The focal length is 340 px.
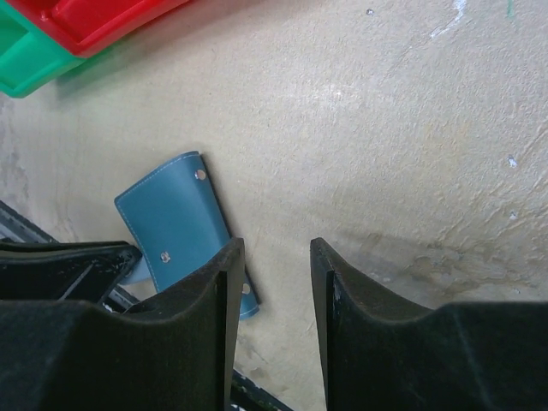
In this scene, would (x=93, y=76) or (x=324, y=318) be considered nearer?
(x=324, y=318)

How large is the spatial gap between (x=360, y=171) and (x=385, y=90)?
0.036 m

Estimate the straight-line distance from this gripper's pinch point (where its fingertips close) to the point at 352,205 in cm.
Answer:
4.0

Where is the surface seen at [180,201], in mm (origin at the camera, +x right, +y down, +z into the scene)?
(-60, -5, 203)

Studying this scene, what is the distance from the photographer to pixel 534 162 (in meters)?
0.115

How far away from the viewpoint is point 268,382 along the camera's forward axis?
0.221 metres

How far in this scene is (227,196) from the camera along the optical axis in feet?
0.669

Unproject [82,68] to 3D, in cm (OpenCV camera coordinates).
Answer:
(-15.8, -11.3, 26.6)

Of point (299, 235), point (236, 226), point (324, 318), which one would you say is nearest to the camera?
point (324, 318)

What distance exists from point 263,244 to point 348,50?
0.110 m

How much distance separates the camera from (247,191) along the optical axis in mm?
194

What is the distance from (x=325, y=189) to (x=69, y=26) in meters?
0.171

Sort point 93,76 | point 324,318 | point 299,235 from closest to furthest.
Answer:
point 324,318 → point 299,235 → point 93,76

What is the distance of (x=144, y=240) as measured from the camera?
23.0 centimetres

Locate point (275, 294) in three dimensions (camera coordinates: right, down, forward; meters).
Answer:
(-0.003, 0.050, 0.199)

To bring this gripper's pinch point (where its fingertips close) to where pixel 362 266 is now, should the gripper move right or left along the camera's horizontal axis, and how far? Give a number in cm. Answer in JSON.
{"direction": "right", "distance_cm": 4.1}

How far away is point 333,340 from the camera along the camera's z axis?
0.279 feet

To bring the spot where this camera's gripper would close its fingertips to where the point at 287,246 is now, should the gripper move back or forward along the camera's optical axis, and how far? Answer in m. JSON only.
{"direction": "forward", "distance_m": 0.036}

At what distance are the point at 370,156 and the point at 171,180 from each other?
0.118 m

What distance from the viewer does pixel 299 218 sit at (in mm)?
177

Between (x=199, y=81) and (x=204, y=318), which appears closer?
(x=204, y=318)

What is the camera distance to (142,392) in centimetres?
4.8

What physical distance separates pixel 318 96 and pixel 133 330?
0.448ft

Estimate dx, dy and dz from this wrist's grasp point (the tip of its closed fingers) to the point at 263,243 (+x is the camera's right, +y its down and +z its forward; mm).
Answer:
(-8, 4, 46)

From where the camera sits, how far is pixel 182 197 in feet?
0.660

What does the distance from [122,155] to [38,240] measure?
244 mm
